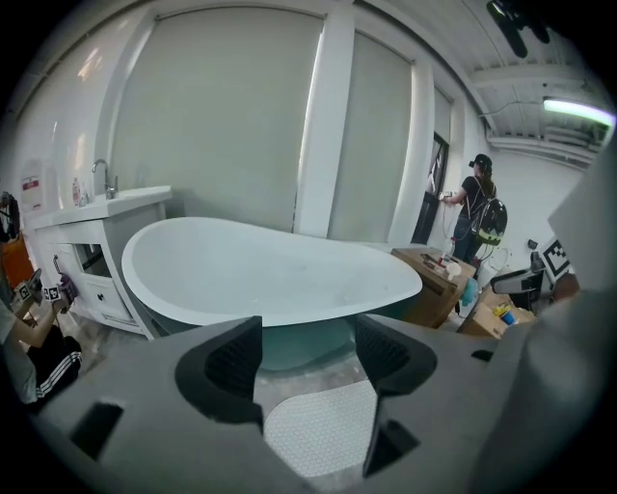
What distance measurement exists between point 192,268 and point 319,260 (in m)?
0.707

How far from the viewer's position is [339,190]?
1.118 meters

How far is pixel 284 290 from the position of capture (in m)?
0.870

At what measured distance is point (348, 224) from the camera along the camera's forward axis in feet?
4.135

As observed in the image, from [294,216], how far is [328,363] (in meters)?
0.977

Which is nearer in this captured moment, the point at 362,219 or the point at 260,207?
the point at 260,207

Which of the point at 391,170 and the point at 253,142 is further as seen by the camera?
the point at 391,170

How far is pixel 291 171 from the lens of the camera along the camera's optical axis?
94.0cm

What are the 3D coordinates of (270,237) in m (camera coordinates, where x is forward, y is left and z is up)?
(0.847, 0.233, 0.053)

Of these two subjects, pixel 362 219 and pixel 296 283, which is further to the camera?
pixel 362 219

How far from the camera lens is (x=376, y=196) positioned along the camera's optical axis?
4.036 ft

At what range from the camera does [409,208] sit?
1215mm

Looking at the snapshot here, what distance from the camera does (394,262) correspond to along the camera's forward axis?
856 mm

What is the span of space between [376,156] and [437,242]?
4.872 ft

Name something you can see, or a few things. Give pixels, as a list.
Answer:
- bath mat (323,428)

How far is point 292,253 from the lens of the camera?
88.9cm

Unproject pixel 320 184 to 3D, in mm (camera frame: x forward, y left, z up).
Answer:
(903, -72, 404)

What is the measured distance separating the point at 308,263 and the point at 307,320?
0.622 metres
